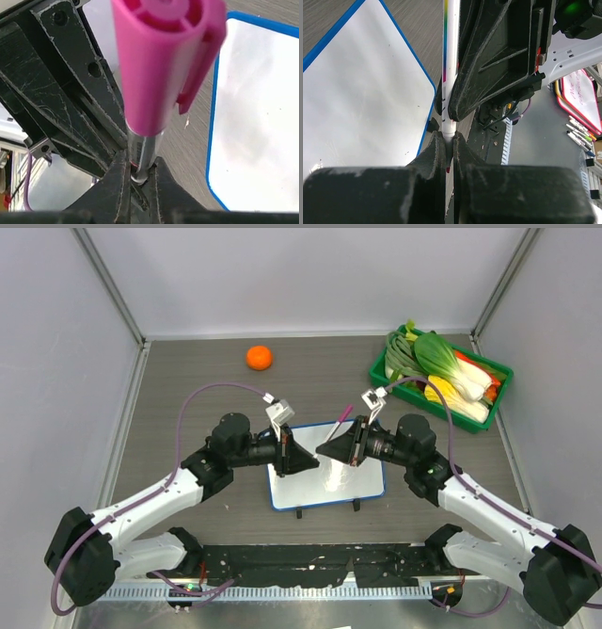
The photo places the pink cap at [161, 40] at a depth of 1.9 inches.
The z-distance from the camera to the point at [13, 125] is 18.0 inches.
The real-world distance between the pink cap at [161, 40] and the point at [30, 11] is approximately 5.0 inches.
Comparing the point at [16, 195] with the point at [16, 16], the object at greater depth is the point at [16, 195].
